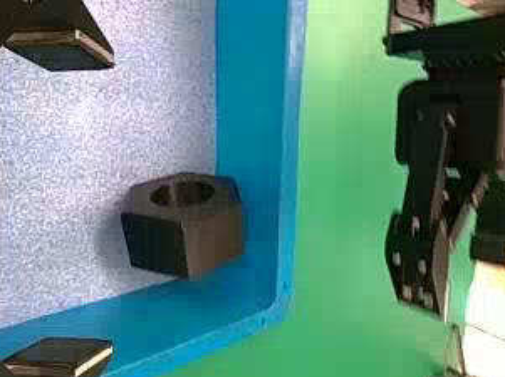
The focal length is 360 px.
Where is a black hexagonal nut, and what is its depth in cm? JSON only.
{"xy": [180, 218], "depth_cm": 26.1}
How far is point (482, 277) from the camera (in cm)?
224.6
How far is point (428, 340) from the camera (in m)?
0.810
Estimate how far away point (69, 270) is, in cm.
28.3
